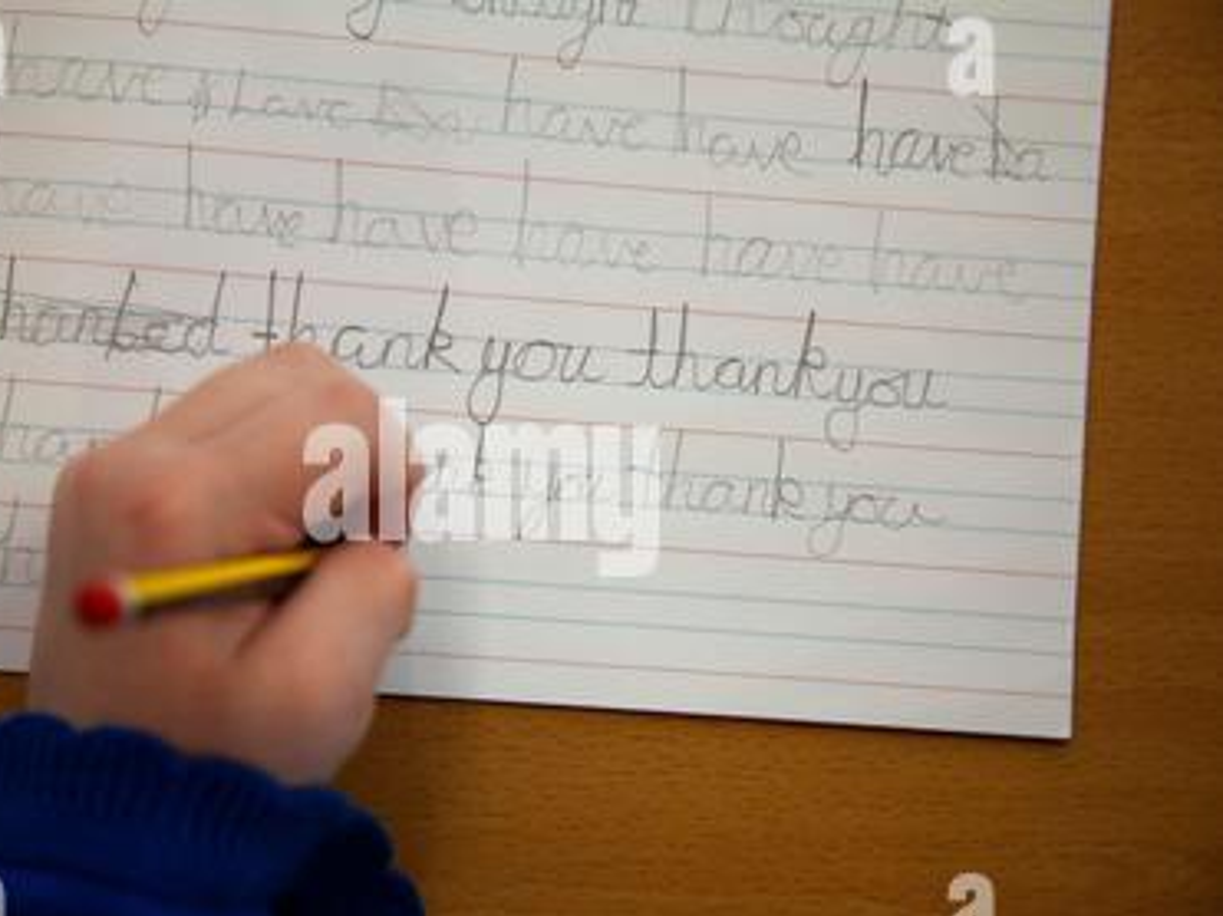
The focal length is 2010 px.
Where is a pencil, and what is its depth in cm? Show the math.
Position in the image: (182, 584)
Opposite edges: (77, 607), (318, 555)
Apparent size = sqrt((318 - 77)**2 + (607 - 555)**2) = 247 px
Physical size ~ 4.0 cm
Distance = focal length * physical size / apparent size = 2010 * 4.0 / 247 = 32.6 cm
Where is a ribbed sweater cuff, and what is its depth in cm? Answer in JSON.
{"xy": [103, 812], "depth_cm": 34.7}
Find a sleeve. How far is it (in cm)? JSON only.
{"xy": [120, 871], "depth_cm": 34.6}
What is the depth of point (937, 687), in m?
0.430
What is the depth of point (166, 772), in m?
0.345
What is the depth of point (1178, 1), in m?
0.441
